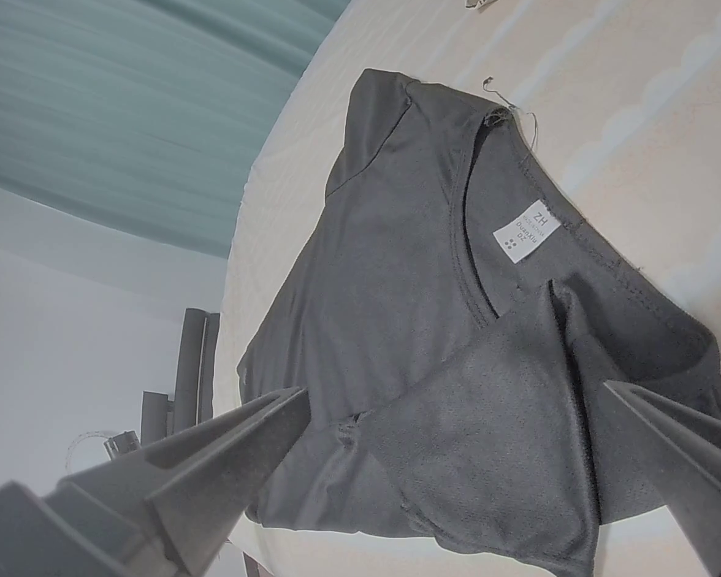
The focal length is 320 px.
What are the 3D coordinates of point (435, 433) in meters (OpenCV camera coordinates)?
(0.041, 0.088, 0.182)

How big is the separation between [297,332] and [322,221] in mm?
139

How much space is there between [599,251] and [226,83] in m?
1.815

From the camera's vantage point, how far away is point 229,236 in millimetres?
2444

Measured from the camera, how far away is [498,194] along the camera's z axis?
0.551 ft

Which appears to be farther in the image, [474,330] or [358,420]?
[358,420]

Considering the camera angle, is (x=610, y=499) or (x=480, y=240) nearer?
(x=610, y=499)

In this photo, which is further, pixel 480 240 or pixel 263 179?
pixel 263 179

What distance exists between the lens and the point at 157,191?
1.954 metres

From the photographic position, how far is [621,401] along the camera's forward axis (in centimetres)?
6.6

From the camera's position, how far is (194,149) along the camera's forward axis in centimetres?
172.7

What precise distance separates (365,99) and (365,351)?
0.257m

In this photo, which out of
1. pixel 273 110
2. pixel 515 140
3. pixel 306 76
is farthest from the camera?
pixel 273 110

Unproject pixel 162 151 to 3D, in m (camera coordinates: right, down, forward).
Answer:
(-1.221, -0.741, 1.703)

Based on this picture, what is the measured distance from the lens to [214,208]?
85.35 inches

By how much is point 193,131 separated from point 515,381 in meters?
2.019

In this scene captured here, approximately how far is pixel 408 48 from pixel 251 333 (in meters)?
0.582

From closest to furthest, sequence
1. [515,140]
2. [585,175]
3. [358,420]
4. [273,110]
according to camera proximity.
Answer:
[585,175] < [515,140] < [358,420] < [273,110]

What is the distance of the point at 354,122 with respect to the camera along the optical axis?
330 mm

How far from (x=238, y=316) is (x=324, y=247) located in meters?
0.550

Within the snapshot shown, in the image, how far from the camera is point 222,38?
3.907 ft

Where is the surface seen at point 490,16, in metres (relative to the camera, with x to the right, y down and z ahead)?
(0.101, -0.235, 0.197)

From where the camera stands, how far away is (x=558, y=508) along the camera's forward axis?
0.108 m
